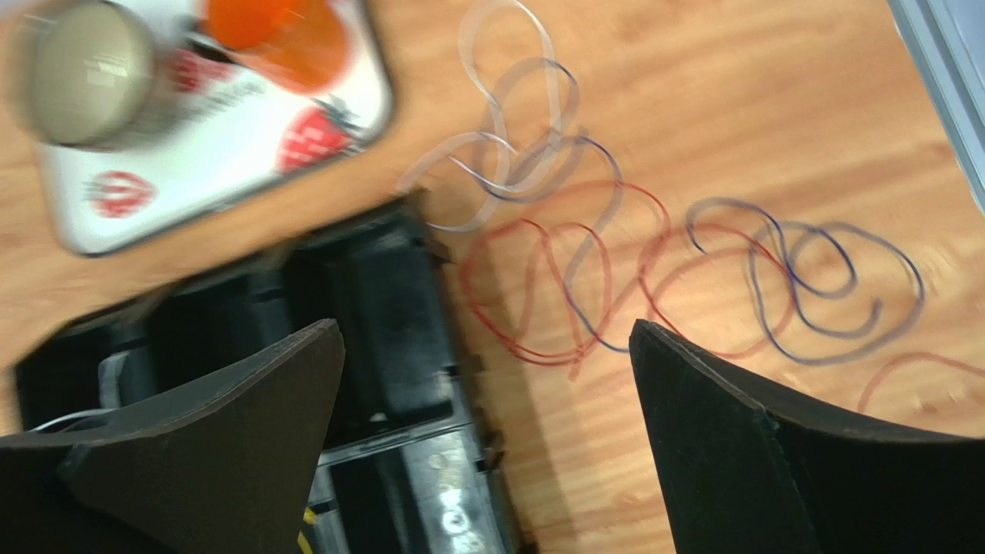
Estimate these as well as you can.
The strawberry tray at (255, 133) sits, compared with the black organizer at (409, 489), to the left in the photo.
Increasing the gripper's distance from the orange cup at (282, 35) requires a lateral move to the right.
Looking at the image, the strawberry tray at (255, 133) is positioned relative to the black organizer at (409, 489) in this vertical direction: up.
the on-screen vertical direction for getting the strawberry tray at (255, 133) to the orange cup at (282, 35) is up
